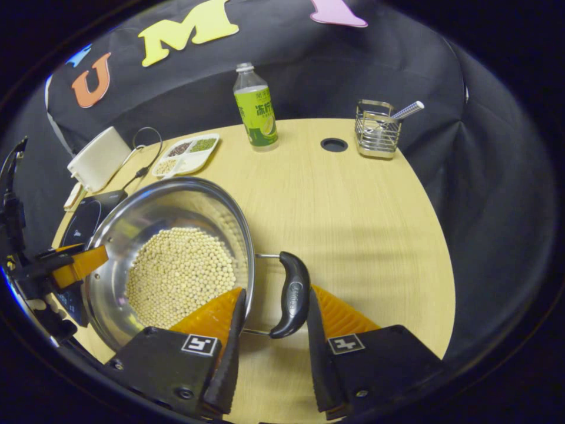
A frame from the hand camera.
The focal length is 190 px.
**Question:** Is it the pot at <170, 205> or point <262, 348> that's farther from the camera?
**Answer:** The pot at <170, 205>

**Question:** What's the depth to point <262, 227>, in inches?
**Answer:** About 10.2 inches

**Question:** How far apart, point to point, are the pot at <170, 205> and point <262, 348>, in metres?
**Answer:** About 0.240 metres

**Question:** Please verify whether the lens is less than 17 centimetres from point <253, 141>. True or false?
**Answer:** False

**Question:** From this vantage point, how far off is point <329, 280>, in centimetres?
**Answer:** About 19.6 centimetres

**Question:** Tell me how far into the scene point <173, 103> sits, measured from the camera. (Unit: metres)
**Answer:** About 0.475 metres

